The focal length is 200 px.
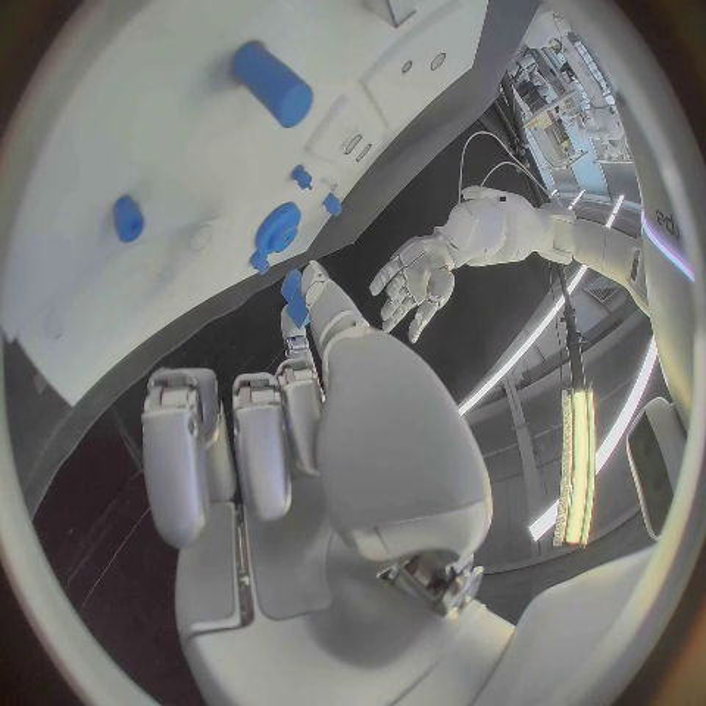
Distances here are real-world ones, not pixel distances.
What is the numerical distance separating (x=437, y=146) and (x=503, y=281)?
87.5 cm

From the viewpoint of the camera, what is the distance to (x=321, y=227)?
1.119 feet

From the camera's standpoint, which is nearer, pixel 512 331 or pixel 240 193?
pixel 240 193

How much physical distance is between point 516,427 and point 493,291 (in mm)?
1726

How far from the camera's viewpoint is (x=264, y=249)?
0.659ft

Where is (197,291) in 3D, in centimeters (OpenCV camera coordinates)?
(-15.6, -5.1, 17.1)

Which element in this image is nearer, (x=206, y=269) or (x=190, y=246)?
(x=190, y=246)

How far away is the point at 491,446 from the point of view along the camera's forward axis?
218.6 centimetres

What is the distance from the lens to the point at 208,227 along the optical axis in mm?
120

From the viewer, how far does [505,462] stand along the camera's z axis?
198.3 centimetres

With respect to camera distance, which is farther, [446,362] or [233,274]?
[446,362]

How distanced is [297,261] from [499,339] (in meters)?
1.268

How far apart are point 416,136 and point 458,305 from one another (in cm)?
89.6

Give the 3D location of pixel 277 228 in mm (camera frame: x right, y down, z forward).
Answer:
(-74, -106, 190)

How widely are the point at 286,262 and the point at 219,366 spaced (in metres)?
0.516

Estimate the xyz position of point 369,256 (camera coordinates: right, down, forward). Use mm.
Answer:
(117, -375, 927)

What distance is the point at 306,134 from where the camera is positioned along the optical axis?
12.2 cm

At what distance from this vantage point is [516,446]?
191.1 cm

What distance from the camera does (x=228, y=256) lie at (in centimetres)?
17.7

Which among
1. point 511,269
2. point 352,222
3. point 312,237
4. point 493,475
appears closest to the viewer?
point 312,237

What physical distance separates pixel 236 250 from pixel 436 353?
1137 mm

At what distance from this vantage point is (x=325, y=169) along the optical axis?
18.9cm

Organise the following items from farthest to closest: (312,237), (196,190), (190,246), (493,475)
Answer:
(493,475), (312,237), (190,246), (196,190)
